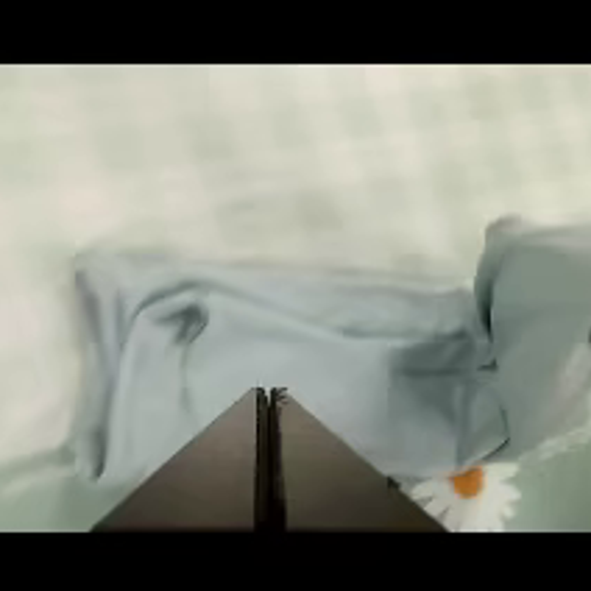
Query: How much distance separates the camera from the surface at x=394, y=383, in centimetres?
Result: about 57.9 cm
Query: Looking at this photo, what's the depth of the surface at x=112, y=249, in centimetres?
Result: about 50.0 cm
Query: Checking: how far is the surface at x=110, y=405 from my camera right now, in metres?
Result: about 0.479 m
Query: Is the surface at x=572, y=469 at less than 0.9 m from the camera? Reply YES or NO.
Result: YES
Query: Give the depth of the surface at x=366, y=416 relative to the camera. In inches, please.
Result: about 22.2 in
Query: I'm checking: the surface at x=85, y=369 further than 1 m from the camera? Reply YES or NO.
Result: NO
